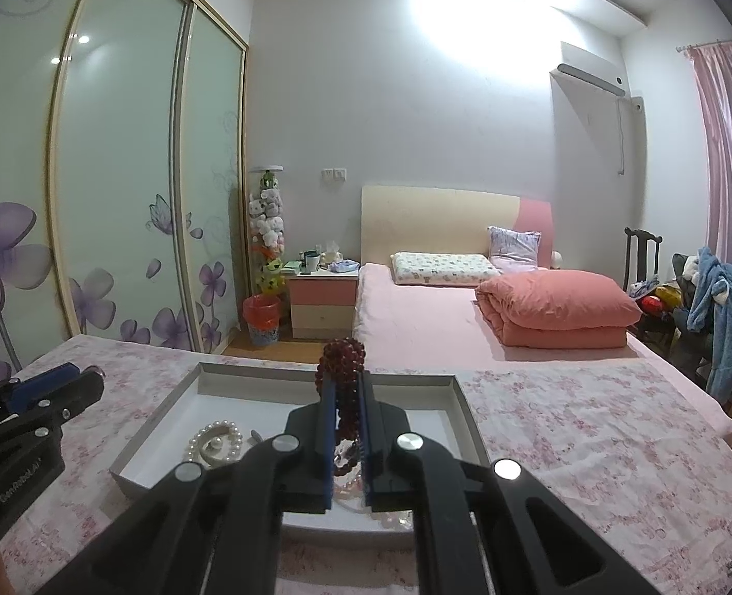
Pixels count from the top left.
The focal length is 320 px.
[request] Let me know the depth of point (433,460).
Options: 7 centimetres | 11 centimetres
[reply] 7 centimetres
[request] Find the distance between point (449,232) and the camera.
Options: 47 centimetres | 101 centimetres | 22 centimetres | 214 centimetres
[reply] 214 centimetres
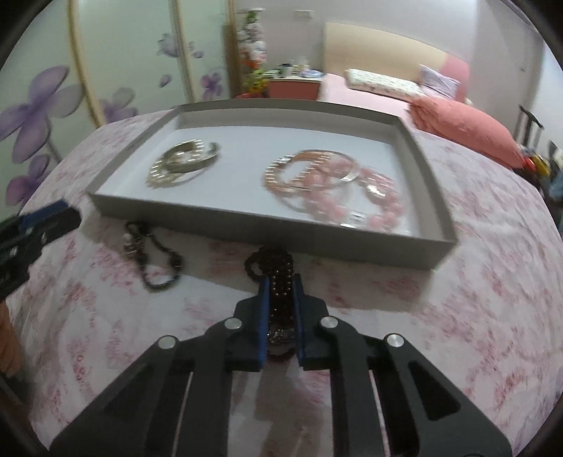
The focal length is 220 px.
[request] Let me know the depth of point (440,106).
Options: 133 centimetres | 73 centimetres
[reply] 73 centimetres
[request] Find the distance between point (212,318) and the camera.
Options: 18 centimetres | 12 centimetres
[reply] 12 centimetres
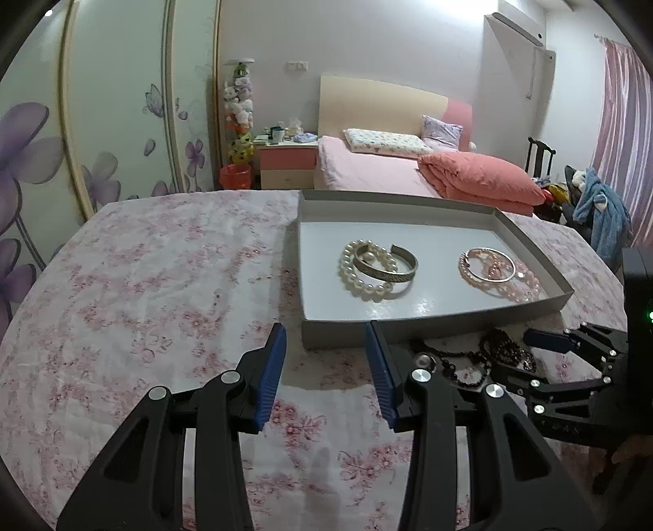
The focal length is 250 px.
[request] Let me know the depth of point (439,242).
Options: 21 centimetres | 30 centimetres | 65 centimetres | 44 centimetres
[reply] 30 centimetres
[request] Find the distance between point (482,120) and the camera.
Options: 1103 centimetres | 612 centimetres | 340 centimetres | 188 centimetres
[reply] 188 centimetres
